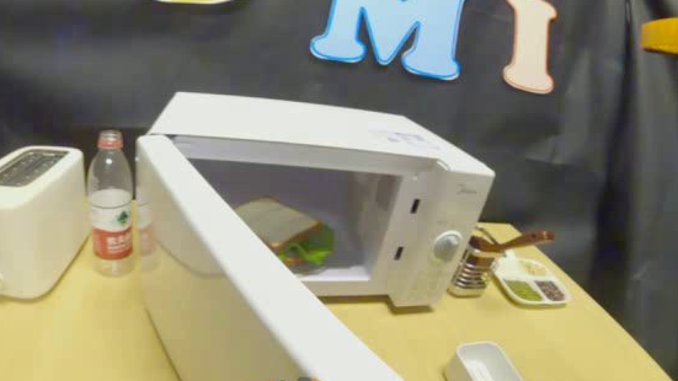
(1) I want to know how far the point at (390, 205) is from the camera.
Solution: around 552 mm
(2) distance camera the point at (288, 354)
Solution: around 145 mm
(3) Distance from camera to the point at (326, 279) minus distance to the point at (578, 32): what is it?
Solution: around -335 mm
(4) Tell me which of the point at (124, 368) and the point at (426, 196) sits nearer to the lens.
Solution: the point at (124, 368)
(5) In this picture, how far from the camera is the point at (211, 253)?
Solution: around 204 mm
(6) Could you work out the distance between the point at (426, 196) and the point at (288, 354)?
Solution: around 415 mm
